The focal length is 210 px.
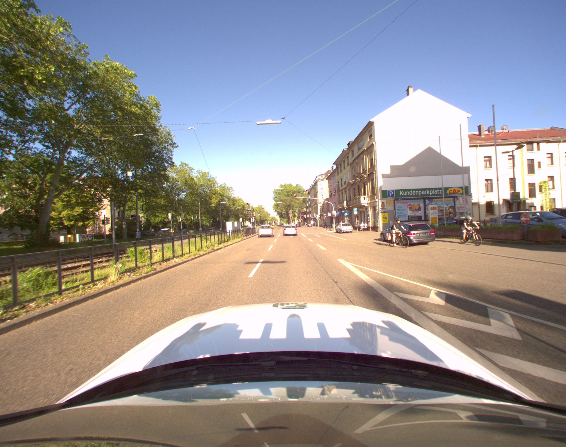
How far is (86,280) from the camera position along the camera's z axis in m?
5.44

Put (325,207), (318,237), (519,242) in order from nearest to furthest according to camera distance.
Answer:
(519,242) < (318,237) < (325,207)

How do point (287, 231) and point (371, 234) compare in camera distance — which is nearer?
point (371, 234)

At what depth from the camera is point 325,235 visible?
1001 inches

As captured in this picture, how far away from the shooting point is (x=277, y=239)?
19.9m

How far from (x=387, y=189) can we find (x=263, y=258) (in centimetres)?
2252

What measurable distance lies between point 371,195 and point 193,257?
999 inches

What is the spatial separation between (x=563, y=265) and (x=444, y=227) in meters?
9.85

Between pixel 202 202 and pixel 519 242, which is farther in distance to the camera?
pixel 202 202

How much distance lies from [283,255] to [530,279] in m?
8.04

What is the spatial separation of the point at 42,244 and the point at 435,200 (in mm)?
40917

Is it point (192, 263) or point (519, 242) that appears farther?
point (519, 242)

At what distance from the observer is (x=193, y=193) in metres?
59.4

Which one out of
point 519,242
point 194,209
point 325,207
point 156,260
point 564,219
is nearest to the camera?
point 156,260

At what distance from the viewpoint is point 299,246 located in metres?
13.9

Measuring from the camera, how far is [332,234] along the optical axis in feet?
87.3

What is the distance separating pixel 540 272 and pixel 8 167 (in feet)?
128

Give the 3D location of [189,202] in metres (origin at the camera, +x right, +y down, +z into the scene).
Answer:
(-27.11, -5.45, 58.78)

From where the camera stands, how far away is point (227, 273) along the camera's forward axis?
673 centimetres

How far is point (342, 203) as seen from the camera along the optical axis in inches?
1620

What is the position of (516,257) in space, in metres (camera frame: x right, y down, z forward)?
(9.27, 1.39, 8.56)

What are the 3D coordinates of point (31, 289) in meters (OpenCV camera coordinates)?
(-5.36, 1.39, 4.44)

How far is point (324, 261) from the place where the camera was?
8669mm
